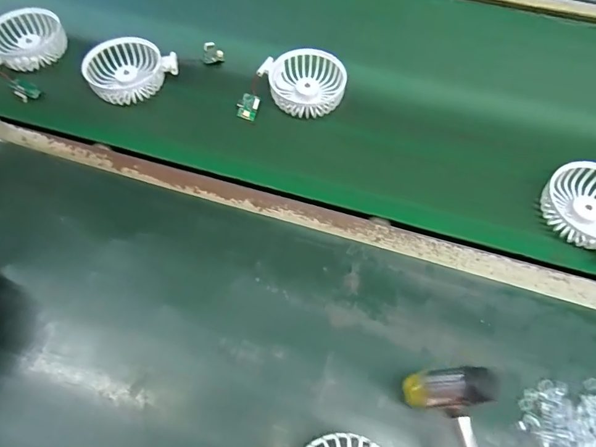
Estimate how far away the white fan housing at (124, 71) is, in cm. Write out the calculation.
Edge pixels: (81, 71), (178, 71)
True size ~ 11.7 cm
Size in pixels = 178 - 81 = 97 px
Focal length ~ 420 px
Distance = focal length * true size / size in pixels = 420 * 11.7 / 97 = 50.7 cm
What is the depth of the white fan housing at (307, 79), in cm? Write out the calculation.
Edge pixels: (256, 74), (347, 74)
True size ~ 10.9 cm
Size in pixels = 347 - 256 = 91 px
Distance = focal length * true size / size in pixels = 420 * 10.9 / 91 = 50.3 cm
